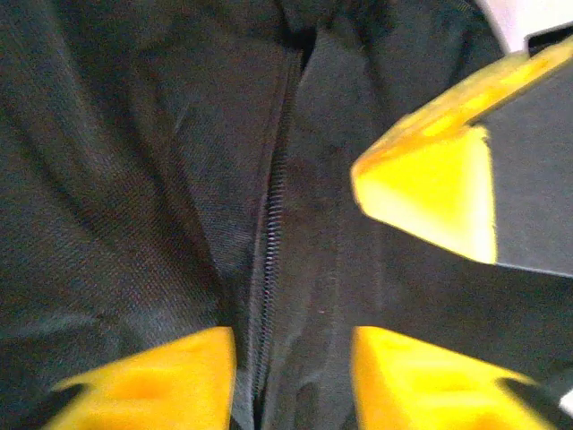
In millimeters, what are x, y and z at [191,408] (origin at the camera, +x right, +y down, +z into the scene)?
(-17, 33, 60)

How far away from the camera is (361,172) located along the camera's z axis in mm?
104

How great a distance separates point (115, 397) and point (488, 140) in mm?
90

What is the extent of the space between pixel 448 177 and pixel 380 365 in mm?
46

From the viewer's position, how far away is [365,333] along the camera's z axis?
3.34 inches

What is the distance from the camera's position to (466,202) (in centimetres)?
8.3

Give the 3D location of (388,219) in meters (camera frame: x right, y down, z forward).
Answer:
(0.029, 0.001, 0.102)

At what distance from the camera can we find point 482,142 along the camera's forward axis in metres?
0.077

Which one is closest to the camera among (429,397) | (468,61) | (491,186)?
(429,397)

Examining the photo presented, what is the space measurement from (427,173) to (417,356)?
4.3 cm

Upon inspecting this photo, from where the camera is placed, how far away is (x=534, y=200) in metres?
0.080

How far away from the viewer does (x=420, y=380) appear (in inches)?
2.82

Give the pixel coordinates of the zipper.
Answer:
(273, 206)

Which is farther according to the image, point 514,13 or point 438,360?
point 514,13

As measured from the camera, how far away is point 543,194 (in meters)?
0.079

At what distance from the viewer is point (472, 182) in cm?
8.1

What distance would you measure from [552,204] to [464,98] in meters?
0.040

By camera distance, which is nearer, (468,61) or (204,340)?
(204,340)
